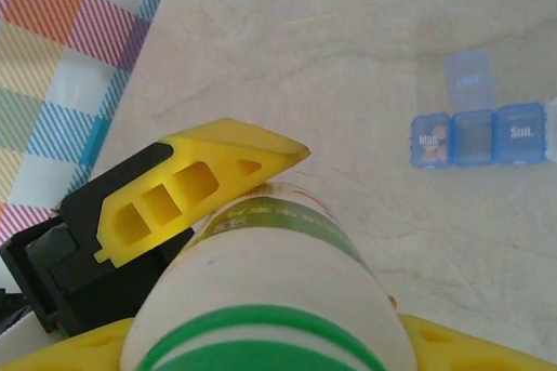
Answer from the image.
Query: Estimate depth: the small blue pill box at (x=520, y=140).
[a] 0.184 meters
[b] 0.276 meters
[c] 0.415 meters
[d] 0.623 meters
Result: [b] 0.276 meters
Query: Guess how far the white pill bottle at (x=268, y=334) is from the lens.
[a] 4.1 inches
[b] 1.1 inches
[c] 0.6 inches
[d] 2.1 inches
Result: [d] 2.1 inches
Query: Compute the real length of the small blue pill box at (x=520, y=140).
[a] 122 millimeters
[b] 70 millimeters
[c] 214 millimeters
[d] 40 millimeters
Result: [d] 40 millimeters
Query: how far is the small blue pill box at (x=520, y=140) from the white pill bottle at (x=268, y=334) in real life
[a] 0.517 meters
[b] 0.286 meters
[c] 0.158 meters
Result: [b] 0.286 meters
